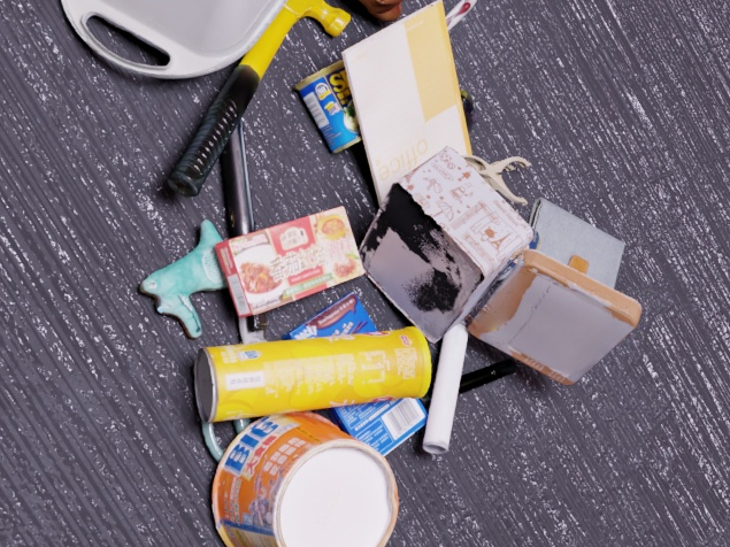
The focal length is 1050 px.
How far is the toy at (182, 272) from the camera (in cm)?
99.8
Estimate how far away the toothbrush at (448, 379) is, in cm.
112.1
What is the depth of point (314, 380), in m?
0.96
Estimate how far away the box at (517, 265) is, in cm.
105.6
